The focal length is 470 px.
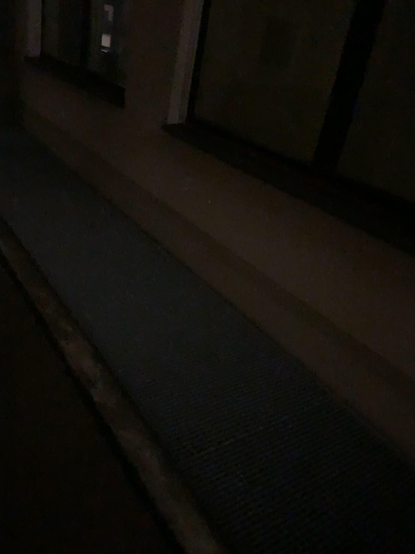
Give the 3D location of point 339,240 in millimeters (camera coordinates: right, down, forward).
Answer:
(609, -169, 2190)

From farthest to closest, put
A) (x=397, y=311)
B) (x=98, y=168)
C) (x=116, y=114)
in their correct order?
1. (x=98, y=168)
2. (x=116, y=114)
3. (x=397, y=311)

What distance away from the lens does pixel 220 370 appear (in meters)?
2.28

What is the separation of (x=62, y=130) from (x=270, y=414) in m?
3.88

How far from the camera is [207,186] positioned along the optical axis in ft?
9.74

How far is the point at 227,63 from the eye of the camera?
330cm

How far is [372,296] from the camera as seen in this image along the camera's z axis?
81.5 inches

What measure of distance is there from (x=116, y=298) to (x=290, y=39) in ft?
6.39

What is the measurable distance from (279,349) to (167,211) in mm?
1400

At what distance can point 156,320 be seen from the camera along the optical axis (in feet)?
8.39

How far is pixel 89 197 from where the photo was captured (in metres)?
4.06

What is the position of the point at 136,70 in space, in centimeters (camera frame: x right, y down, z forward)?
(-52, -151, 344)

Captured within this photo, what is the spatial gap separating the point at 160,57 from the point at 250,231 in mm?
1487

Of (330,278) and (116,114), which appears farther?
(116,114)

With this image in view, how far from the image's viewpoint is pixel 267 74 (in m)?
3.17

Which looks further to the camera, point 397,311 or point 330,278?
point 330,278

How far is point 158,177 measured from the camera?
11.3ft

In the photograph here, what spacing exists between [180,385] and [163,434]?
1.02 feet

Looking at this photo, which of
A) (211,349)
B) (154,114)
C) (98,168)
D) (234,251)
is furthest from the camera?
(98,168)

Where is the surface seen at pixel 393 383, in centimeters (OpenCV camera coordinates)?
(80, 46, 205)

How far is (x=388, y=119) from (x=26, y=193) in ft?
9.28

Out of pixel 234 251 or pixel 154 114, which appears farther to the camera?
pixel 154 114

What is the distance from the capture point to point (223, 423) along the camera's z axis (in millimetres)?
1964
